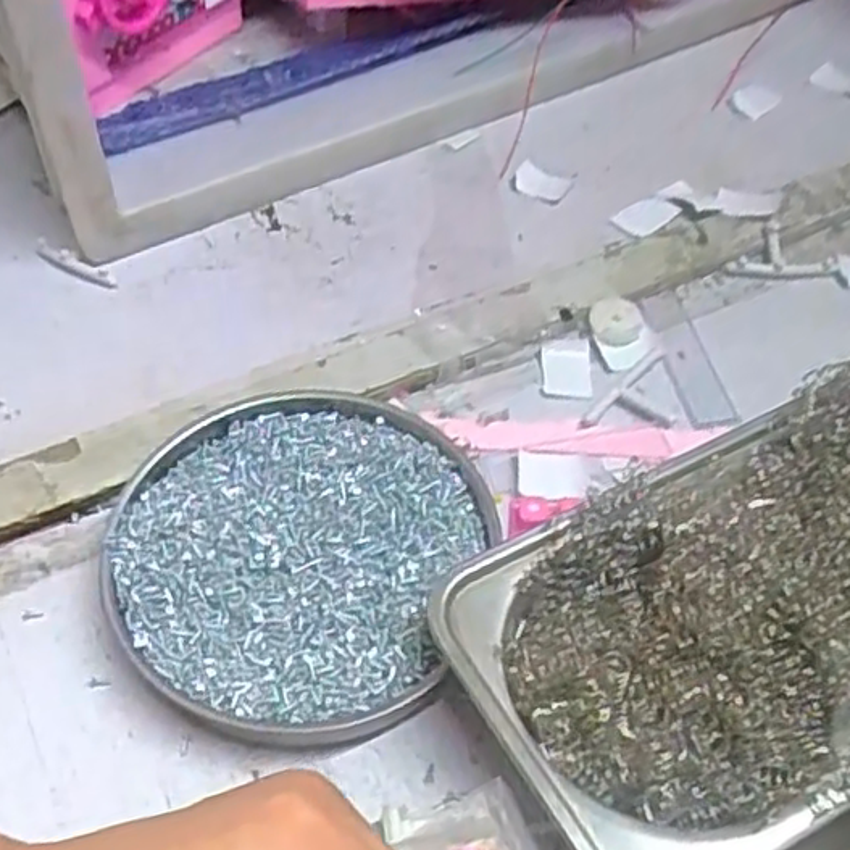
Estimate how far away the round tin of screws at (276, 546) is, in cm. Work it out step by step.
Endpoints: (101, 541), (501, 541)
Actual size ≈ 14.2 cm
Size in pixels = 501 - 101 = 400 px
Focal length ≈ 970 px
Depth = focal length × actual size / size in pixels = 970 × 14.2 / 400 = 34.4 cm
